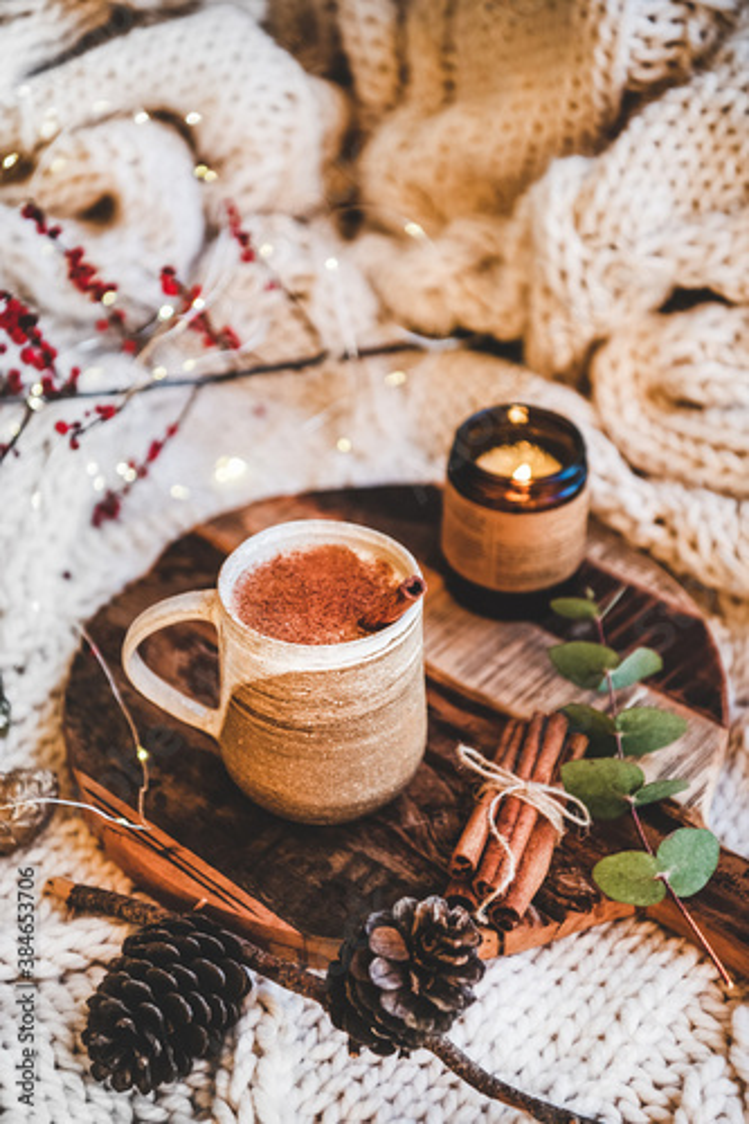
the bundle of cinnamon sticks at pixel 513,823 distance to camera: 27.0 in
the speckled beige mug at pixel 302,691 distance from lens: 25.2 in
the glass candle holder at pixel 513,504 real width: 2.5 in
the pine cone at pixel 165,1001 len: 2.9 in
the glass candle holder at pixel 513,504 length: 3.6 in
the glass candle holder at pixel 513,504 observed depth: 29.6 in
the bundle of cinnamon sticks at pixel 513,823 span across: 1.4 in
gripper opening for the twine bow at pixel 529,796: 1.8 in
